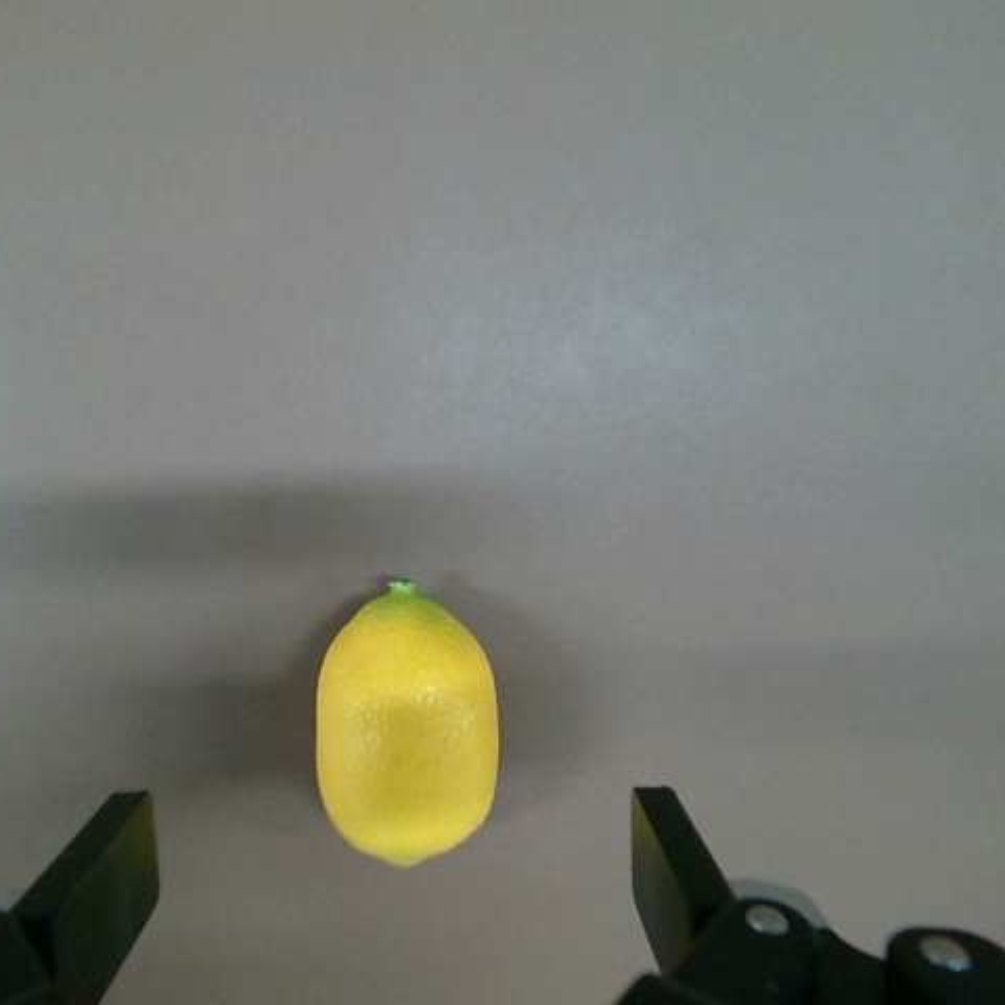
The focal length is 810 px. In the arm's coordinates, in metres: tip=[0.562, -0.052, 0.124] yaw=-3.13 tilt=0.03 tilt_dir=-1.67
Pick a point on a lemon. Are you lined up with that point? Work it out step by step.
Lemon: pixel (409, 712)
Spot straight below the gripper: (409, 685)
Error right in the picture ≈ 0.000 m
Error up in the picture ≈ -0.007 m
Picture right, in the arm's axes = (cos(yaw), sin(yaw)) = (cos(-3.13), sin(-3.13)) = (-1.000, -0.012)
Picture up, in the arm's axes = (-sin(yaw), cos(yaw)) = (0.012, -1.000)
Move = error right · picture right + error up · picture up = 0.000 · (-1.000, -0.012) + (-0.007) · (0.012, -1.000) = (0.000, 0.007) m
New position = tip + move = (0.562, -0.052) + (0.000, 0.007) = (0.562, -0.045) m
Length of the move = √(0.000² + 0.007²) = 0.007 m
Lined up (within 0.02 m)? 0.007 < 0.02, so yes
